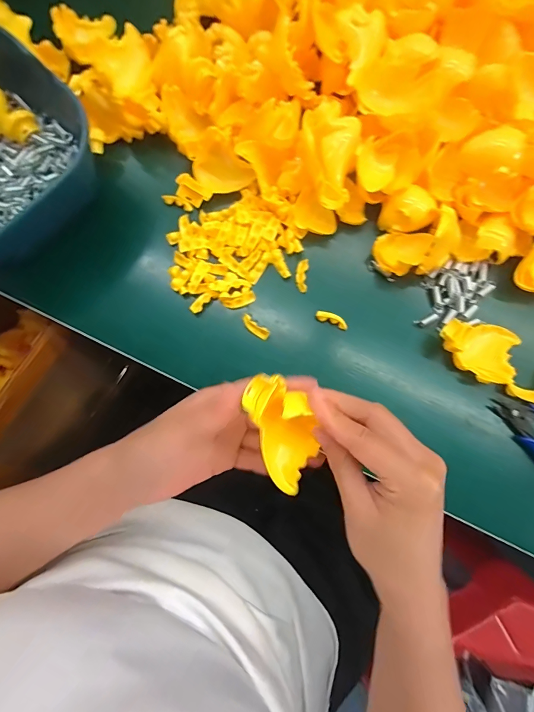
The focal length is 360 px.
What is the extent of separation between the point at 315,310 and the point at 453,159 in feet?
0.540

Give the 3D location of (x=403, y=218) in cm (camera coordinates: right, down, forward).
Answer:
(11.8, -11.9, 31.2)

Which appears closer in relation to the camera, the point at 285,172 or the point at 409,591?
the point at 409,591

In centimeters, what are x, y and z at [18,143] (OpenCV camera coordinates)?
(-23.2, -19.8, 33.6)

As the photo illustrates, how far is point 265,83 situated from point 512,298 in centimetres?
31.1

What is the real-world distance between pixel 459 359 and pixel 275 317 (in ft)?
0.542

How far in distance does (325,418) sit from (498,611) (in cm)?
54.6

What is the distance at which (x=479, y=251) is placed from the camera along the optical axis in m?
0.313

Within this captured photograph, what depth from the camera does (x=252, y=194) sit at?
340 millimetres

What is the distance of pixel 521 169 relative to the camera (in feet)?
0.950

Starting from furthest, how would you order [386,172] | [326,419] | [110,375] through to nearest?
[110,375], [386,172], [326,419]

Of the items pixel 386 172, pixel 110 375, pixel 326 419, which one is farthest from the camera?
pixel 110 375

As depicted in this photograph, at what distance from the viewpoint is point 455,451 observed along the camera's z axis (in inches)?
12.97

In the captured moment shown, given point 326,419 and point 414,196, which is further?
point 414,196

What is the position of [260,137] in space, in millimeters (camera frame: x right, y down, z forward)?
(-6, -183, 304)

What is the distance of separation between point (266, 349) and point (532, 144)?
264 mm

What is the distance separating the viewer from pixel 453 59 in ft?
0.975

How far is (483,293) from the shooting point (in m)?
0.326

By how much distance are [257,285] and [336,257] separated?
0.083 metres

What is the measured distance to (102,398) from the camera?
0.505m

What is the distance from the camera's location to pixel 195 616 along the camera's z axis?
264mm

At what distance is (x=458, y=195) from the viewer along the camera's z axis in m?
0.313
